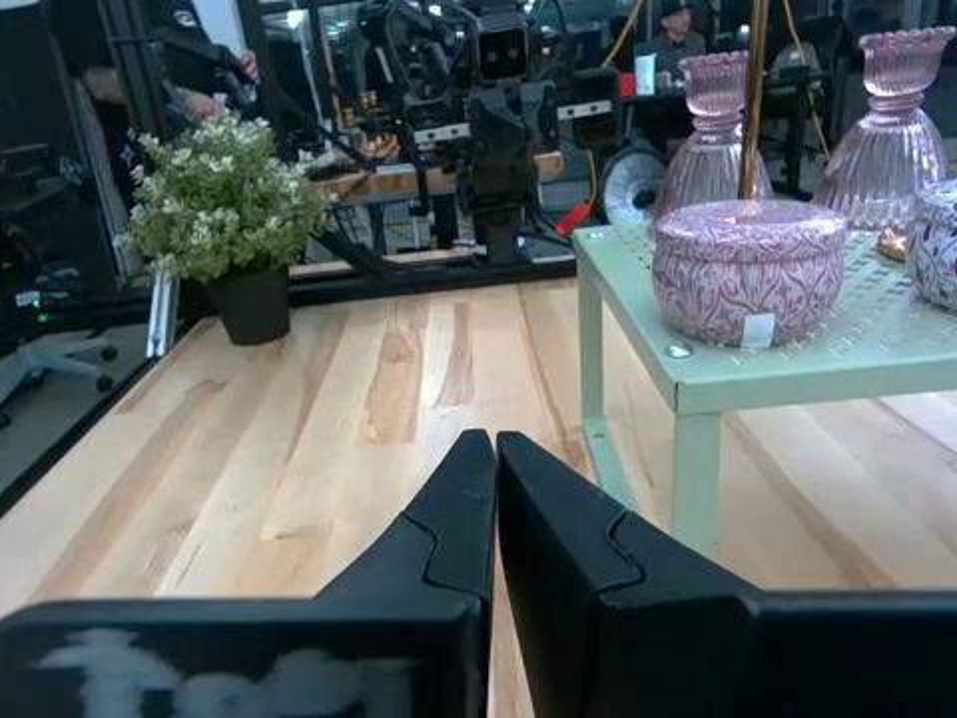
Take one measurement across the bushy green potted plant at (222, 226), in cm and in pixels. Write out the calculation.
Real size ≈ 13.9 cm
Endpoints: (178, 274), (283, 161)
Apparent size = √((283 - 178)² + (274 - 161)²) = 154 px
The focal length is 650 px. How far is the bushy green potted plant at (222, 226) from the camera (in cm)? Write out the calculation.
Distance from the camera = focal length · real size / apparent size = 650 · 13.9 / 154 = 58.7 cm
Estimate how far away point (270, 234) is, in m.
0.581
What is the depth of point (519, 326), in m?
0.618
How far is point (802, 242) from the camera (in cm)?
20.2
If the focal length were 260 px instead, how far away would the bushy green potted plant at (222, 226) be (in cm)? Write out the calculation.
Distance from the camera = focal length · real size / apparent size = 260 · 13.9 / 154 = 23.5 cm
